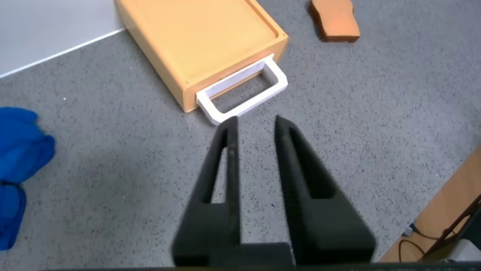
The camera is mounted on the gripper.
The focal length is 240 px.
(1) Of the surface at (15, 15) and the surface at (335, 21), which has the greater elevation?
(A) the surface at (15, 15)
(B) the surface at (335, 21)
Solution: A
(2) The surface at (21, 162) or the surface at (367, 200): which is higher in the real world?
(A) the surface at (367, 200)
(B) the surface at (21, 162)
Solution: B
